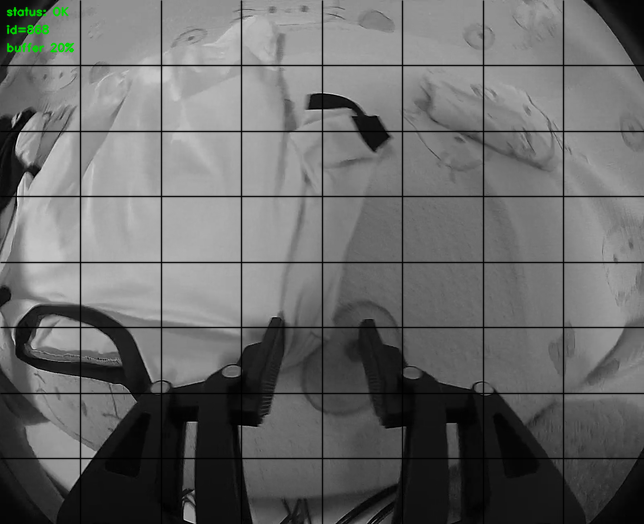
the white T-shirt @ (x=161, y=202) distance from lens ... 14.5 centimetres
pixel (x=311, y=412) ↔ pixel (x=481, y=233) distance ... 20.4 centimetres
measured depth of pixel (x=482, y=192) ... 20.6 centimetres
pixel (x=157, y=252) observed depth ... 13.6 centimetres
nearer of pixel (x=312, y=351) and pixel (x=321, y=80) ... Pixel (x=312, y=351)
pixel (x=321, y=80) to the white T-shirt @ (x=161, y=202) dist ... 26.0 centimetres
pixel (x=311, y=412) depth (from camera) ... 13.9 centimetres
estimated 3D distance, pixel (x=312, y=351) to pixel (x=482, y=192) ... 22.2 centimetres
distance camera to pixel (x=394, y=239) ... 18.5 centimetres
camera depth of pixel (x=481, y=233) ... 19.2 centimetres
